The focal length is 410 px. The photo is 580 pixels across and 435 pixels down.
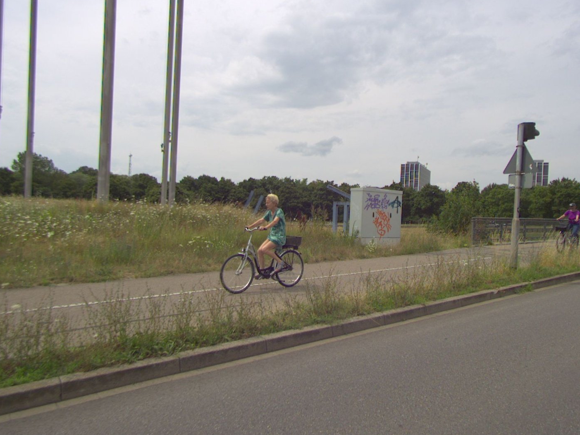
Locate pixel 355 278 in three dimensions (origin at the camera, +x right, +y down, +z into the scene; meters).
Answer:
(1.35, 1.21, 8.37)

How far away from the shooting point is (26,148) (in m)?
20.1

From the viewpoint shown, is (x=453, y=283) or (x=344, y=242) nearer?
(x=453, y=283)

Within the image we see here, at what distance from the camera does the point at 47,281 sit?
23.4 feet

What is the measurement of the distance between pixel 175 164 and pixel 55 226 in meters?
6.95

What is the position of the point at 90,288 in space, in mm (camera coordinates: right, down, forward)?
(-3282, 1129, 6862)

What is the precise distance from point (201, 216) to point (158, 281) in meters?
7.36

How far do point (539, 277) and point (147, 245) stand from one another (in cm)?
903

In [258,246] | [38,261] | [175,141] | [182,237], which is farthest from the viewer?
[175,141]

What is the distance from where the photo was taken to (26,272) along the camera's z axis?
24.7ft

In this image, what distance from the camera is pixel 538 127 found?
30.6 ft

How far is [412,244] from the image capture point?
43.3 ft

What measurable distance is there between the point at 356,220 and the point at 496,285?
6.68 meters

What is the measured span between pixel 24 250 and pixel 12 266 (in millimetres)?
1682

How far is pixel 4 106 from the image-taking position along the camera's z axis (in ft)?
48.1

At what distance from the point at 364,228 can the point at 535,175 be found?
592 cm

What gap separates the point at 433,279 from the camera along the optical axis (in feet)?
23.2

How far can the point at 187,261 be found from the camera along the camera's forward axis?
877 centimetres

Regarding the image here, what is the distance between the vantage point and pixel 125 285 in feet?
23.5

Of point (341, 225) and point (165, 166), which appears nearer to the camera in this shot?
point (341, 225)

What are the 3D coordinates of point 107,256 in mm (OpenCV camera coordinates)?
(-3979, 834, 9096)

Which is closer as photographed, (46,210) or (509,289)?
(509,289)

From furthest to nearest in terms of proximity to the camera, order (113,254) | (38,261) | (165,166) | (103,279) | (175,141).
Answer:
(165,166)
(175,141)
(113,254)
(38,261)
(103,279)
